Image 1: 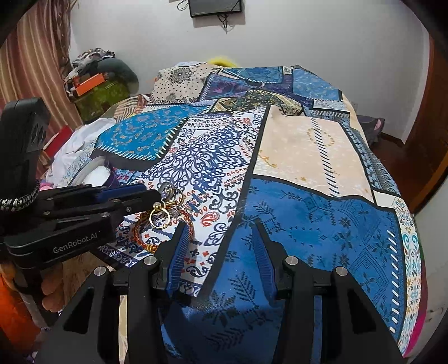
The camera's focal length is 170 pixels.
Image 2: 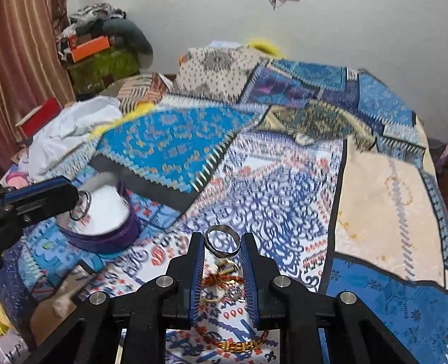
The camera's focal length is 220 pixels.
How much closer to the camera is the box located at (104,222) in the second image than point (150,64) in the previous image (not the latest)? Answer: 1.054m.
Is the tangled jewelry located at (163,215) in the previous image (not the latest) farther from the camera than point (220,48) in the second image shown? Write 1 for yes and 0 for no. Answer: 0
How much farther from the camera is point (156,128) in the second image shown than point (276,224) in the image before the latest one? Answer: 0.223m.
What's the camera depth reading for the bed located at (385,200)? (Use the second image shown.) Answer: Approximately 0.223m.
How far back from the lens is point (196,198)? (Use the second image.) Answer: Approximately 0.260m.
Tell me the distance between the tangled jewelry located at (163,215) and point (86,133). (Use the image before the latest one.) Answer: Approximately 0.939m.
